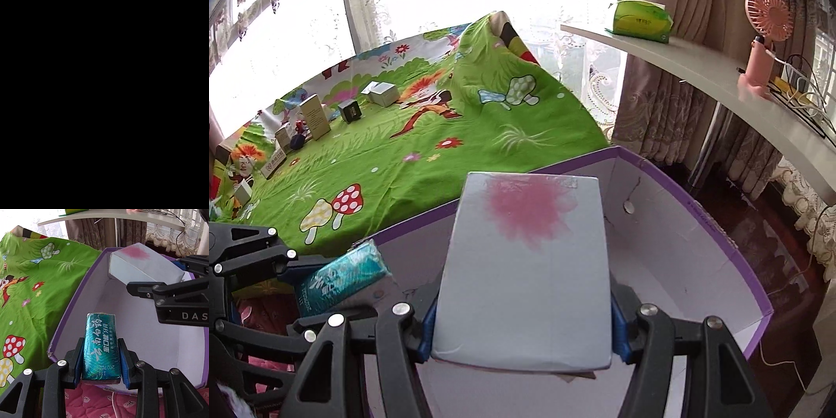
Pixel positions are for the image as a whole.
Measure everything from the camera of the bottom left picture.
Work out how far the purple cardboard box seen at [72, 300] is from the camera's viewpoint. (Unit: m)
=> approximately 0.194 meters
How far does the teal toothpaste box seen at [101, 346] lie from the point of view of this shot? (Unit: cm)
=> approximately 9.7 centimeters
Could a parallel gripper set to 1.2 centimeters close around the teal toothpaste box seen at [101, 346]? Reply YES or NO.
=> NO
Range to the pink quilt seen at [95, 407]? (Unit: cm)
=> approximately 14.5 centimeters
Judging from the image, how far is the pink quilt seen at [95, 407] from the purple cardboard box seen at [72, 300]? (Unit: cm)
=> approximately 18.7 centimeters
